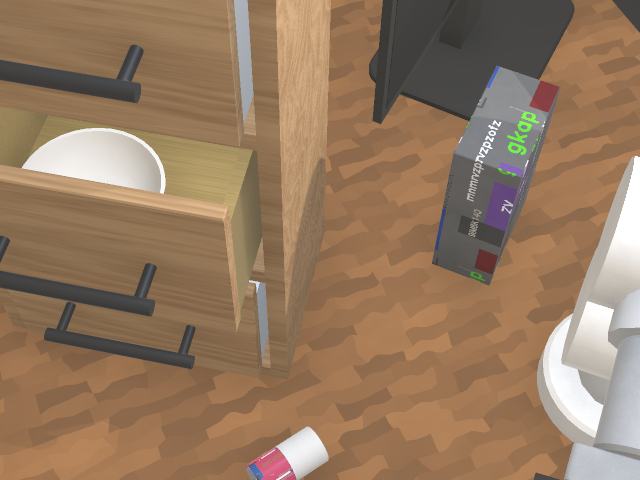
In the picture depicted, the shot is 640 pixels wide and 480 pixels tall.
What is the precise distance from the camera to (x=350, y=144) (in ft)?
3.401

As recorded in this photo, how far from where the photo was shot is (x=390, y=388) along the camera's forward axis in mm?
886

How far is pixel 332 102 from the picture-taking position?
1.068m

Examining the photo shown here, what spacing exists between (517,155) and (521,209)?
0.181 meters

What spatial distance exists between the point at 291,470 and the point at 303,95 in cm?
31.5

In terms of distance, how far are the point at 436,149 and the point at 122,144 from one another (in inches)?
14.71

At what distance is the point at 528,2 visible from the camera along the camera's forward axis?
3.740 feet

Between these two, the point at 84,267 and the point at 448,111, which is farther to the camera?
the point at 448,111

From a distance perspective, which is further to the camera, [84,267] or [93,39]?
[84,267]

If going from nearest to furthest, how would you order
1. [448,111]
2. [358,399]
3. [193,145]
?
[193,145], [358,399], [448,111]

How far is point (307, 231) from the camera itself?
836 millimetres

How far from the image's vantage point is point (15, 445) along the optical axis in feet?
2.799

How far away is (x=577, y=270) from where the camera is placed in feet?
3.137

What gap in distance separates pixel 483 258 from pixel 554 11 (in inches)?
14.47

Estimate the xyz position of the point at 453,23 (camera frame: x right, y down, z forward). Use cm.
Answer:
(14.2, -23.0, 107.4)

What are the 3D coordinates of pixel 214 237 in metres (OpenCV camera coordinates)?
(-0.064, -0.002, 0.618)

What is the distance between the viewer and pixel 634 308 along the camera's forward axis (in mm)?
636
